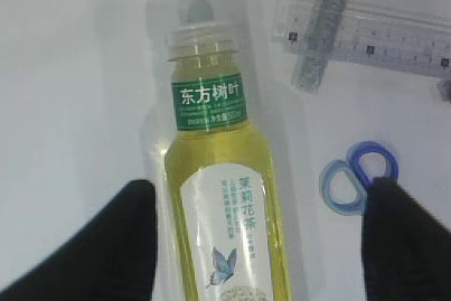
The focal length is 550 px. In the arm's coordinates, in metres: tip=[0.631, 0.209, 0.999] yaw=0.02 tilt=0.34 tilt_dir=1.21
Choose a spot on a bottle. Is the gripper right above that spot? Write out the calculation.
Bottle: at (218, 160)
Going straight down, the gripper lands at: (211, 114)
Error right in the picture ≈ 0.004 m
Error up in the picture ≈ -0.023 m
Picture right, in the arm's axes = (cos(yaw), sin(yaw)) = (cos(0.02), sin(0.02)) = (1.000, 0.020)
Picture up, in the arm's axes = (-sin(yaw), cos(yaw)) = (-0.020, 1.000)
Move = error right × picture right + error up × picture up = 0.004 × (1.000, 0.020) + (-0.023) × (-0.020, 1.000) = (0.004, -0.023) m
New position = tip + move = (0.631, 0.209) + (0.004, -0.023) = (0.635, 0.186) m
Distance to move = √(0.004² + (-0.023)²) = 0.023 m
Lined up (within 0.02 m)? 0.023 ≥ 0.02, so no
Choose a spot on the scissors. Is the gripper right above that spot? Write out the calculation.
Scissors: at (353, 168)
Going straight down, the gripper lands at: (211, 114)
Error right in the picture ≈ 0.095 m
Error up in the picture ≈ -0.042 m
Picture right, in the arm's axes = (cos(yaw), sin(yaw)) = (cos(0.02), sin(0.02)) = (1.000, 0.020)
Picture up, in the arm's axes = (-sin(yaw), cos(yaw)) = (-0.020, 1.000)
Move = error right × picture right + error up × picture up = 0.095 × (1.000, 0.020) + (-0.042) × (-0.020, 1.000) = (0.096, -0.040) m
New position = tip + move = (0.631, 0.209) + (0.096, -0.040) = (0.727, 0.169) m
Distance to move = √(0.096² + (-0.040)²) = 0.104 m
Lined up (within 0.02 m)? 0.104 ≥ 0.02, so no
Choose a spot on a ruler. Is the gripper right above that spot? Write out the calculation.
Ruler: at (402, 40)
Going straight down, the gripper lands at: (211, 114)
Error right in the picture ≈ 0.128 m
Error up in the picture ≈ 0.041 m
Picture right, in the arm's axes = (cos(yaw), sin(yaw)) = (cos(0.02), sin(0.02)) = (1.000, 0.020)
Picture up, in the arm's axes = (-sin(yaw), cos(yaw)) = (-0.020, 1.000)
Move = error right × picture right + error up × picture up = 0.128 × (1.000, 0.020) + 0.041 × (-0.020, 1.000) = (0.127, 0.044) m
New position = tip + move = (0.631, 0.209) + (0.127, 0.044) = (0.758, 0.253) m
Distance to move = √(0.127² + 0.044²) = 0.134 m
Lined up (within 0.02 m)? 0.134 ≥ 0.02, so no
